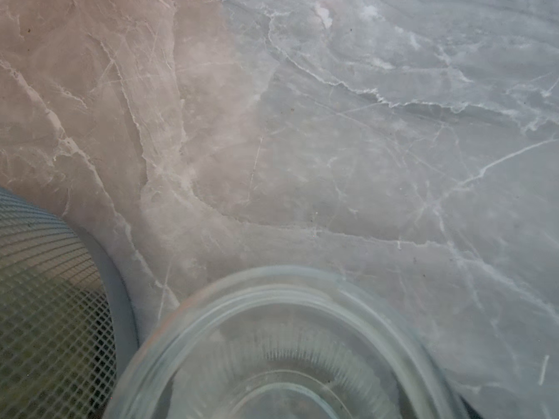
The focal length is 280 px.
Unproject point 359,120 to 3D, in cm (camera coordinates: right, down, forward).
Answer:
(4.7, -4.9, 16.5)

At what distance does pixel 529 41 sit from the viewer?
164 mm

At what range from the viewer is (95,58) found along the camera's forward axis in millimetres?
220

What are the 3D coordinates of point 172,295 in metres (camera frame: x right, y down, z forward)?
(-0.056, 0.042, 0.148)

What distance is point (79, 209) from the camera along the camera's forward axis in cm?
17.5

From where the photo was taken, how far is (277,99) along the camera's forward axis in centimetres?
18.0

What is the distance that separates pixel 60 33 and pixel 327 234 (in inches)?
10.63

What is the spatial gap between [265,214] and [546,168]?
5.70 inches

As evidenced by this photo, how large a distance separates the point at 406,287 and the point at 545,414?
0.213ft

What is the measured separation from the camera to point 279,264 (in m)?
0.144

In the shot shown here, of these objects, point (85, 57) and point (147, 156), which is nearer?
point (147, 156)

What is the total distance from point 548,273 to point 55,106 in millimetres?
313

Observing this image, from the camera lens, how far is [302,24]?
0.198 meters

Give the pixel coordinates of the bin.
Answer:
[2,292]

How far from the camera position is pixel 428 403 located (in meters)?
0.084

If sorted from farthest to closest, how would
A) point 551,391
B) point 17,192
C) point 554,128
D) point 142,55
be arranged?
point 142,55 → point 17,192 → point 554,128 → point 551,391

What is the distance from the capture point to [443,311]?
125mm
